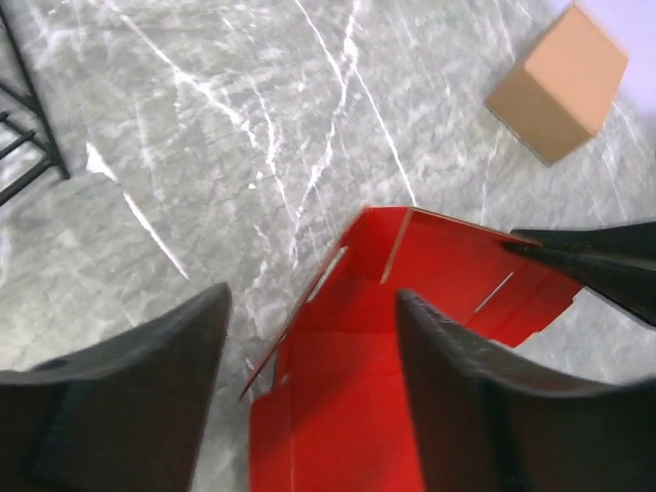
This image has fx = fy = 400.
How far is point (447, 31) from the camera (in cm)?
41.9
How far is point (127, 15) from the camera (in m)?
0.274
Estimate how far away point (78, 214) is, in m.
0.217
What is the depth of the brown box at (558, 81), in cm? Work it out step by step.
Physical size ≈ 9.4 cm
Edges: (529, 53), (602, 124)
Size in the image = sqrt((602 - 529)^2 + (124 - 53)^2) = 102 px
Depth = focal length * physical size / size in the image = 400 * 9.4 / 102 = 36.9 cm
